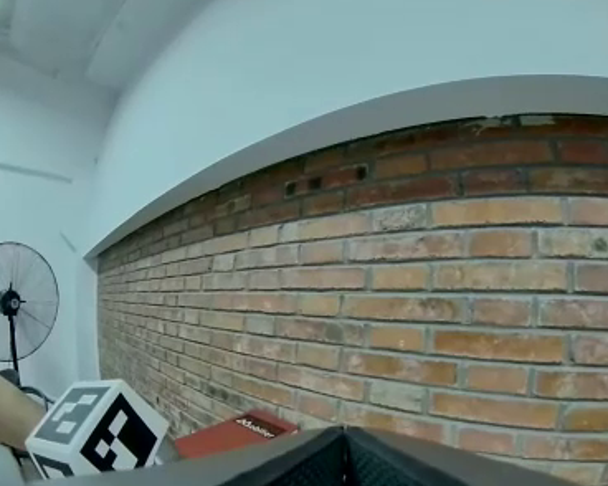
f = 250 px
Question: Guess how far the brick wall at pixel (567, 283) is from the lens. Give it in millimeters.
Answer: 254 millimeters

Question: What distance separates point (146, 223) from the camera in millimeters?
Answer: 1233 millimeters

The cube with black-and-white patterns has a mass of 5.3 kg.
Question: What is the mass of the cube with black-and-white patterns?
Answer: 5.3 kg

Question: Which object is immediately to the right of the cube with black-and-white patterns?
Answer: A red object with dark lettering is immediately to the right of the cube.

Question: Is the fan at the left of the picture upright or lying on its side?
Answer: The fan is upright.

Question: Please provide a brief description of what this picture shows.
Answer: The picture shows an indoor space with an exposed brick wall beneath a pale painted section, with a fan, a cube bearing black-and-white patterns and a red object with dark lettering in view.

